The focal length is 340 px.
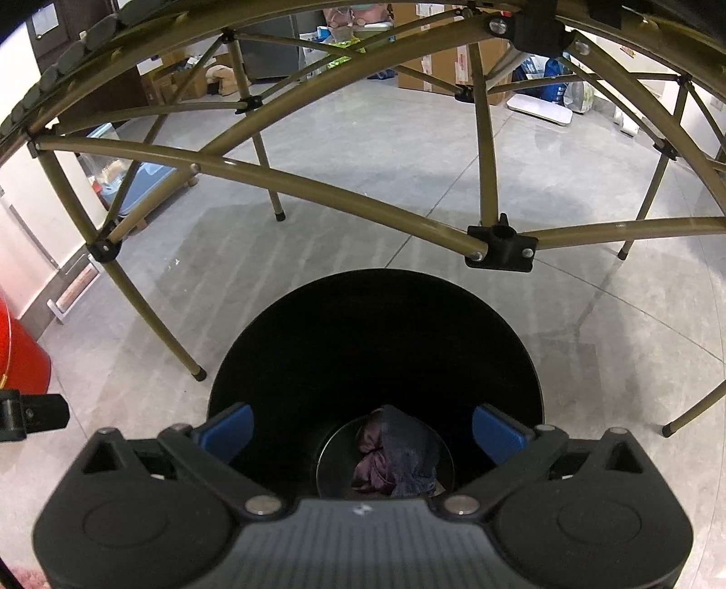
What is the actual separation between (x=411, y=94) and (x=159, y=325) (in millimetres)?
1454

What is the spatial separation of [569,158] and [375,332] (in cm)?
105.3

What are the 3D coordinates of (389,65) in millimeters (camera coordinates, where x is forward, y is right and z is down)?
(129, 12, -129)

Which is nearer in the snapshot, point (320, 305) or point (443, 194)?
point (320, 305)

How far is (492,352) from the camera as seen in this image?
239mm

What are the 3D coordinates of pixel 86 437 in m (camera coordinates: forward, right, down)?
(0.457, -0.540, 0.215)

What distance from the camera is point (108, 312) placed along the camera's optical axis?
63.7 centimetres

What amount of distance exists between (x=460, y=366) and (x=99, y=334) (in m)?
0.767

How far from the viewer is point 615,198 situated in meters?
0.739

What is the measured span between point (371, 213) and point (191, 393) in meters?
0.465

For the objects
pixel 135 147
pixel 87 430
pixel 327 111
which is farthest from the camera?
pixel 327 111

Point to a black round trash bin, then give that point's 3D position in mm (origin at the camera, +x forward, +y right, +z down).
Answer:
[372,317], at (286, 6, -8)

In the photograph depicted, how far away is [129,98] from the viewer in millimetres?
1919

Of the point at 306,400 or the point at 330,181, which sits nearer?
the point at 306,400

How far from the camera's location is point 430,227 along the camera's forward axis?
0.198 metres

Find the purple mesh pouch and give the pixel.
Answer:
(408, 453)

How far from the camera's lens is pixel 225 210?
804 mm

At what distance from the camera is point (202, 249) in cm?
71.9

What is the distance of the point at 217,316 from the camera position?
0.595 m
